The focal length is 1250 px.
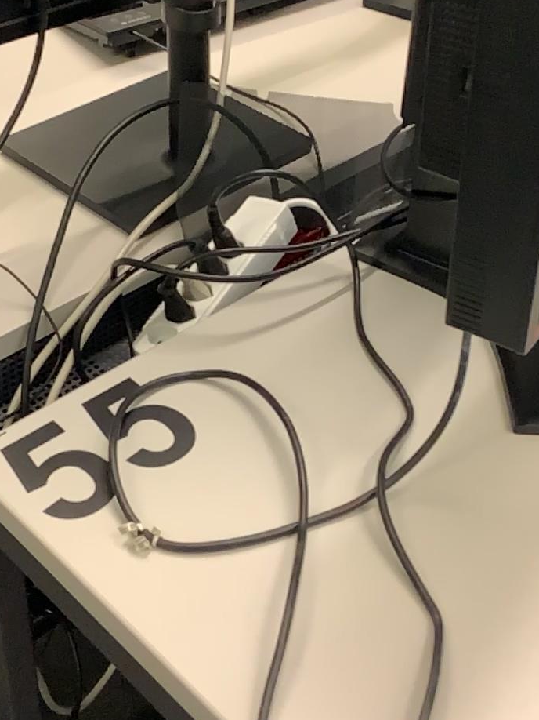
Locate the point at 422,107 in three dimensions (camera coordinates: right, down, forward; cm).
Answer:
(10, -16, 79)

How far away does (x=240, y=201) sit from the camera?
1210 millimetres

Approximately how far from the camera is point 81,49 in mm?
1467

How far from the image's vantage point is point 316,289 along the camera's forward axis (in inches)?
44.6

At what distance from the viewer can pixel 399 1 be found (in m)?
1.60

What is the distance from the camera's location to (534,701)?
81 centimetres

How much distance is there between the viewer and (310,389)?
103 cm

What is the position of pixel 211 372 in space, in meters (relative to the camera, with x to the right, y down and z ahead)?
(-0.05, 0.01, 1.04)

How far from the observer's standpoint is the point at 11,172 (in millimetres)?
1256

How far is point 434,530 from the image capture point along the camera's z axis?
92cm

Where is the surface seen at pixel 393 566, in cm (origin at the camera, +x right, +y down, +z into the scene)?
(9, 14, 89)

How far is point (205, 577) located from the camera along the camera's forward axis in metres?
0.87
